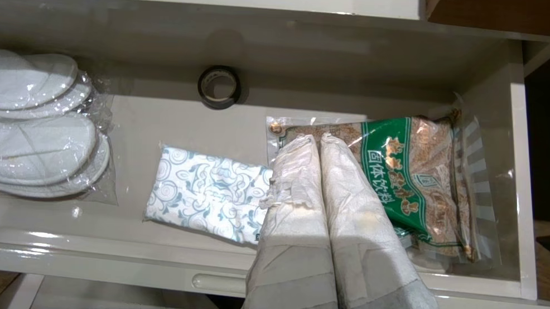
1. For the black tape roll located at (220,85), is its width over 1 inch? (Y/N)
Y
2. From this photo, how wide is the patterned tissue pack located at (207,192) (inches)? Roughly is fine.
4
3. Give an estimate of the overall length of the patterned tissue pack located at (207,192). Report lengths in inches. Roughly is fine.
6
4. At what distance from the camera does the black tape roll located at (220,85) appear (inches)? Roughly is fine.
21
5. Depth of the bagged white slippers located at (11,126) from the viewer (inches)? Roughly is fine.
20
